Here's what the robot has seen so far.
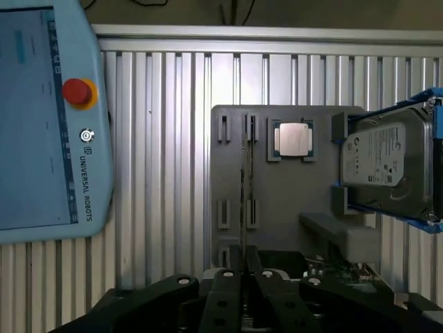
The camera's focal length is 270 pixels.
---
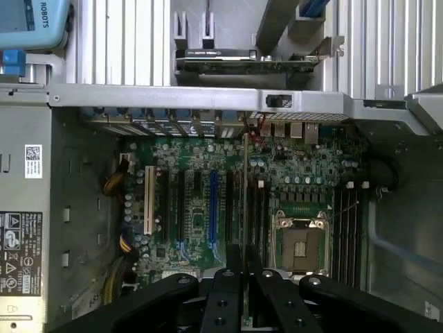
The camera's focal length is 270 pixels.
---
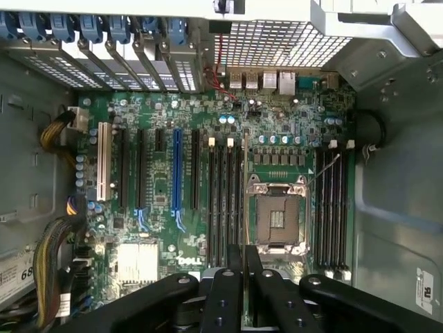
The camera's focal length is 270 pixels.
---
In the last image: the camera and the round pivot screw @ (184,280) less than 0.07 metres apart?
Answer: no
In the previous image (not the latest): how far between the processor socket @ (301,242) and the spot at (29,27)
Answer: roughly 0.439 metres
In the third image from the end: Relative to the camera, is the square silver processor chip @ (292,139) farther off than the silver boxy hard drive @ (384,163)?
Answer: yes
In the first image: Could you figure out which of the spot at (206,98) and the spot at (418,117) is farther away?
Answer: Farther: the spot at (206,98)
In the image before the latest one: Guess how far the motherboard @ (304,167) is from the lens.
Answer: 0.358 metres, roughly.
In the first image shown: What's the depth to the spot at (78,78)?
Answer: Around 0.321 metres.
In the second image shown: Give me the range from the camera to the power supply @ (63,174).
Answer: It's roughly 0.225 metres from the lens.
